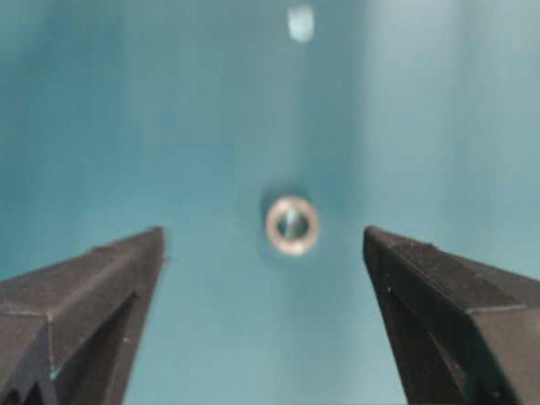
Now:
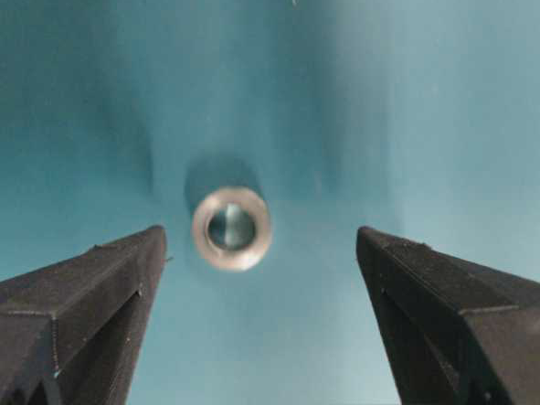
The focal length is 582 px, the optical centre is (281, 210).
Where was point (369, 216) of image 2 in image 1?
[384, 224]
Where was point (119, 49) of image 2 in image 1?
[223, 106]
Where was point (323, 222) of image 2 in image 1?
[353, 227]
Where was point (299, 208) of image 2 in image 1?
[336, 217]
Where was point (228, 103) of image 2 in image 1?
[293, 145]
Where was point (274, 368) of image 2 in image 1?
[314, 329]
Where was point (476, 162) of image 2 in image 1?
[457, 192]
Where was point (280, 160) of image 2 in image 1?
[325, 183]
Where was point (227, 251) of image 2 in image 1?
[288, 241]
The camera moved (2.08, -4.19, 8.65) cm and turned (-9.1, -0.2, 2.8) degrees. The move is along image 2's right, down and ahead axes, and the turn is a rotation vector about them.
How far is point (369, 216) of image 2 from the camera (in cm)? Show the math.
Match in image 1: (384, 224)
Lens distortion: small
Without the rotation = (384, 224) rotated by (9.1, 0.2, -2.8) degrees = (385, 126)
Shift in y = 126 - 216 = -90 px
Pixels from centre = 126 - 210 = -84 px
Depth = (focal length * move down - pixels from centre * move ahead) / shift = (582 * (-4.19) - (-84) * 8.65) / (-90) = (-2438.58 - (-726.6)) / (-90) = -1711.98 / (-90) = 19.0 cm
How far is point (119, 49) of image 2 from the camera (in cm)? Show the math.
Match in image 1: (223, 106)
Lens distortion: small
Without the rotation = (223, 106) rotated by (9.1, 0.2, -2.8) degrees = (215, 10)
Shift in x = 215 - 119 = 96 px
Pixels from centre = 215 - 281 = -66 px
Depth = (focal length * move right - pixels from centre * move ahead) / shift = (582 * 2.08 - (-66) * 8.65) / 96 = (1210.56 - (-570.9)) / 96 = 1781.46 / 96 = 18.6 cm
